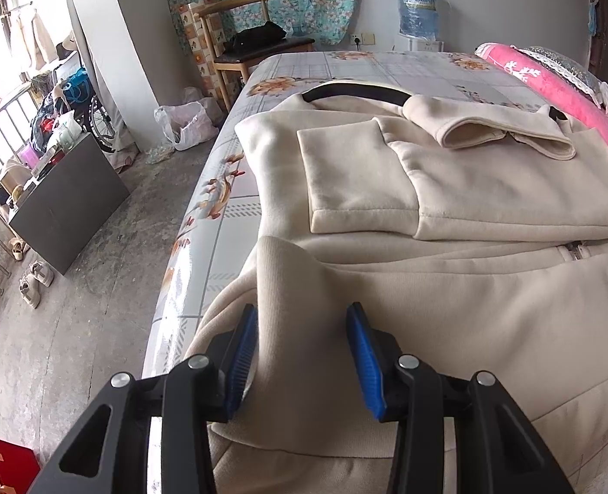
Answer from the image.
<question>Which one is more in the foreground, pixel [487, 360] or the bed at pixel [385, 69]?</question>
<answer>Pixel [487, 360].</answer>
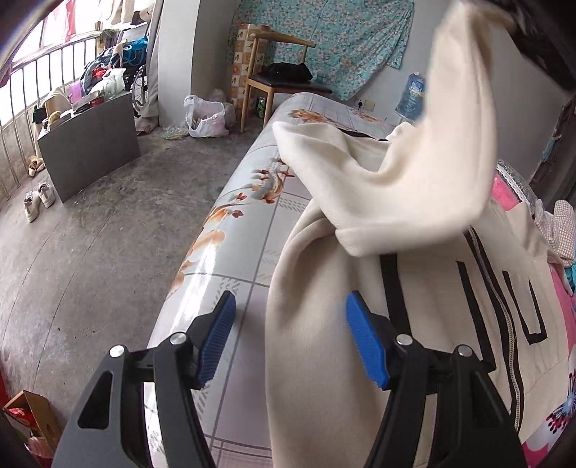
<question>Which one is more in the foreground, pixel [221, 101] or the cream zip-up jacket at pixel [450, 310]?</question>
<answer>The cream zip-up jacket at pixel [450, 310].</answer>
